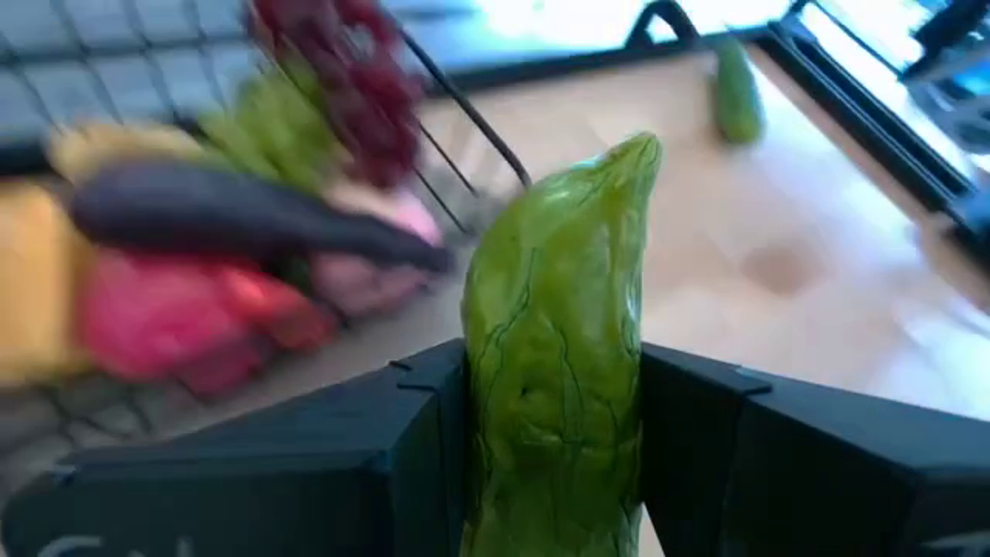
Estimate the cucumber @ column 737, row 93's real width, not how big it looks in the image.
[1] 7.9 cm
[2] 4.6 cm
[2]
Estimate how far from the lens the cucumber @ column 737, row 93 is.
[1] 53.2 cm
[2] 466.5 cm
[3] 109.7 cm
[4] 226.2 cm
[1]
